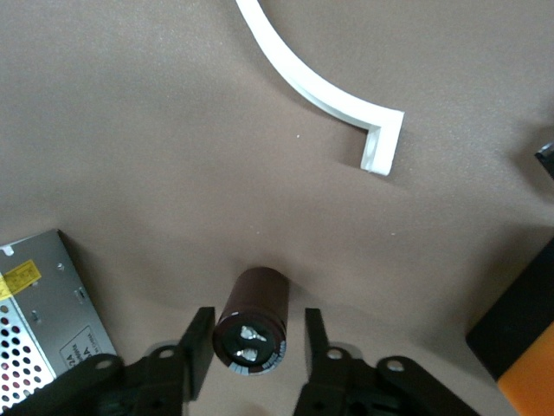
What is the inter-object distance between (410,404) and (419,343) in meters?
0.094

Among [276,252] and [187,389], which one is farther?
[276,252]

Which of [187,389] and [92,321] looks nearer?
[187,389]

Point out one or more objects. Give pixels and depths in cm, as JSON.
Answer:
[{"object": "white curved strip", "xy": [320, 87], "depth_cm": 12.9}, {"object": "metal box", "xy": [39, 303], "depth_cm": 15.4}, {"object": "capacitor", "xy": [252, 321], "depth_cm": 13.0}]

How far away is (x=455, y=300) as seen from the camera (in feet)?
0.558

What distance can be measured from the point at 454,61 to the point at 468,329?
5.19 inches

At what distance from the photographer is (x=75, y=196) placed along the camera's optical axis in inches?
6.77

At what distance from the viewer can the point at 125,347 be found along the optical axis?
19.1 centimetres

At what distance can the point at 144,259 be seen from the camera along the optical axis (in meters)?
0.177

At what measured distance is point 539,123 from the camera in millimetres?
147

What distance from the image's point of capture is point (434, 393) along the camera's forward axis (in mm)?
95

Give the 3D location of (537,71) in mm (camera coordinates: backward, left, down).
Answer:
(-142, -109, -60)

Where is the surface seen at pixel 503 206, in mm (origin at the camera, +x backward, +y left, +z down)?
(-157, -105, -2)

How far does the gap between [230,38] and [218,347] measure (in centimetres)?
13.2

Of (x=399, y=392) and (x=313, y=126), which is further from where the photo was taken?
(x=313, y=126)

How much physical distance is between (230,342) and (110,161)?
0.348 ft

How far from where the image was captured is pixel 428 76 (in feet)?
0.477

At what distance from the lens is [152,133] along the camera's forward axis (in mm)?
161
